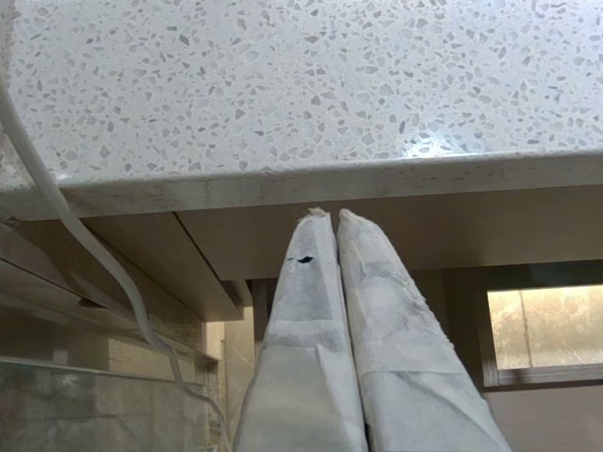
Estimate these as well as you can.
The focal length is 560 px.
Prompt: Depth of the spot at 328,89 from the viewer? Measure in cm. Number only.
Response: 23.0

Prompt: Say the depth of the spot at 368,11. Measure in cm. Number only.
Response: 24.1

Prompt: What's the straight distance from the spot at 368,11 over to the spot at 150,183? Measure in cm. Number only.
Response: 11.7

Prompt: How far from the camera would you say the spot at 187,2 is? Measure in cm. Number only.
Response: 24.0

